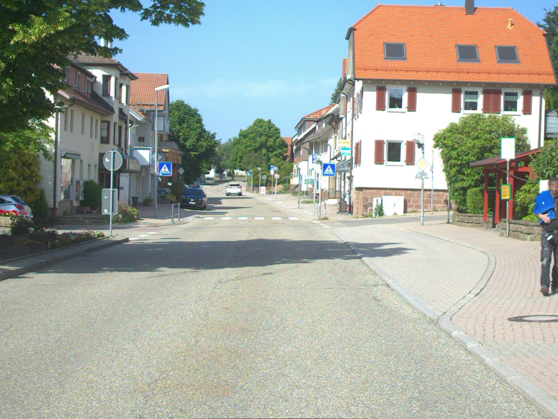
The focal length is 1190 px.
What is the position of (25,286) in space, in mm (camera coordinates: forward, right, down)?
(19930, -4224, 1272)

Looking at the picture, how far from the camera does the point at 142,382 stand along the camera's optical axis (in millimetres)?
9828

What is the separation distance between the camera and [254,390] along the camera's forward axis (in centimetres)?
949

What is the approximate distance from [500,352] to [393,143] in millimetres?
52540

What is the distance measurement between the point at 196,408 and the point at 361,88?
233 ft

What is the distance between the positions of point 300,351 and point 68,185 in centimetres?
4735

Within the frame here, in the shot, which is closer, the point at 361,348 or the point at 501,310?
the point at 361,348

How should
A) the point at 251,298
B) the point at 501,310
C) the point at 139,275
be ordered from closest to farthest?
1. the point at 501,310
2. the point at 251,298
3. the point at 139,275

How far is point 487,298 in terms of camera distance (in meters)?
17.9

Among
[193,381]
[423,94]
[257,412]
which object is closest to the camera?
[257,412]

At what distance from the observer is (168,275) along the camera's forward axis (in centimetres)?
2304

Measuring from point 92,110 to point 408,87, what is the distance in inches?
663

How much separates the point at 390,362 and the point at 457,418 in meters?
2.69

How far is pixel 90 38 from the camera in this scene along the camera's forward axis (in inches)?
798

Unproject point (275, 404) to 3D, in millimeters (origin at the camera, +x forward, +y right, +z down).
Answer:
(8804, -28, 1427)

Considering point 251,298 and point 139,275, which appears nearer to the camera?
point 251,298

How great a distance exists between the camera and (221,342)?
12.5m

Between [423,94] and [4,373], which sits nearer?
[4,373]

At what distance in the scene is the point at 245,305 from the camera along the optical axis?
16785mm

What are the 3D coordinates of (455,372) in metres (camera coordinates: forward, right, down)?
(10.41, 1.54, 1.41)

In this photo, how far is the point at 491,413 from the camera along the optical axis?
853 cm

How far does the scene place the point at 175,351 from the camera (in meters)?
11.8

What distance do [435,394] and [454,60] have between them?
2244 inches
